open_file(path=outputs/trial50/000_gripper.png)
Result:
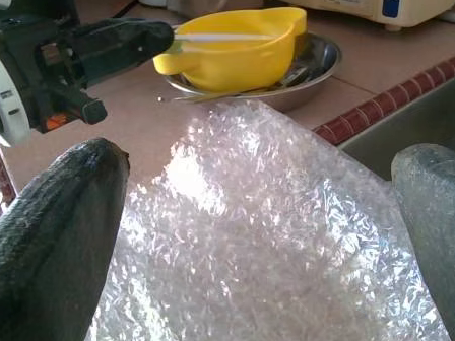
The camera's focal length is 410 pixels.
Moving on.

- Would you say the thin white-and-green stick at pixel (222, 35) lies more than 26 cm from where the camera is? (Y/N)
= Y.
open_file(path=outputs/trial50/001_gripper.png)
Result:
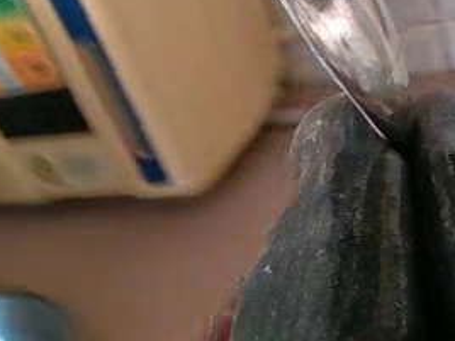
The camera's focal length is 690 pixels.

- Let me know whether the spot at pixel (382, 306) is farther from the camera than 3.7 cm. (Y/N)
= Y.
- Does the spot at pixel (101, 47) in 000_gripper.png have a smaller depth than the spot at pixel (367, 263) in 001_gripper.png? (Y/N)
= N.
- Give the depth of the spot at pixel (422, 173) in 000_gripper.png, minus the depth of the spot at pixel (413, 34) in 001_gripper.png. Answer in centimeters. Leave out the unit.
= -35.0
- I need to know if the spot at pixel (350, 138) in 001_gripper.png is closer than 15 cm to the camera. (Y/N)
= Y.
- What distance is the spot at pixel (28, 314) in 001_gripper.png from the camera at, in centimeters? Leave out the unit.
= 32.8
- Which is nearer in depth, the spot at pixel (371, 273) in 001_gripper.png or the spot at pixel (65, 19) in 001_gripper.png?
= spot at pixel (371, 273) in 001_gripper.png
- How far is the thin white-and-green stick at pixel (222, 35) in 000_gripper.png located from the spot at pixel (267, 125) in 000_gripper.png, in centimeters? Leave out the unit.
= 14.2
